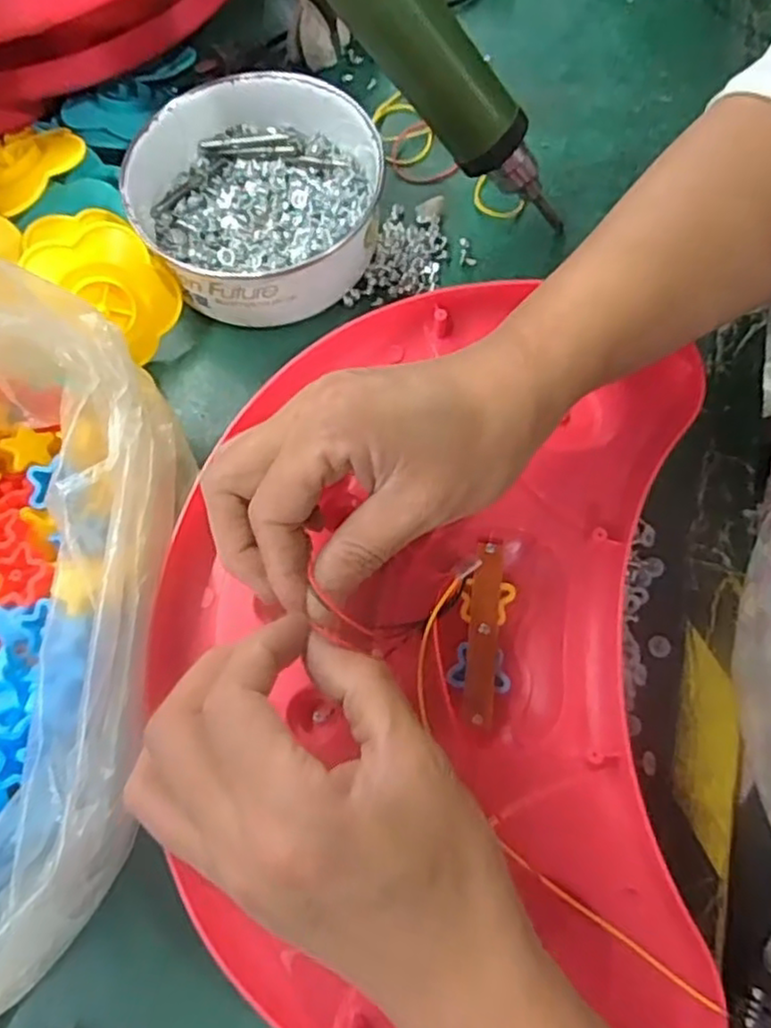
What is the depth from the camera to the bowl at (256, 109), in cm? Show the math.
Opposite edges: (120, 189), (382, 189)
Real size across the line of sight ≈ 15.2 cm
Size in the image = 382 - 120 = 262 px
Focal length ≈ 690 px
Depth = focal length × real size / size in the image = 690 × 15.2 / 262 = 40.0 cm
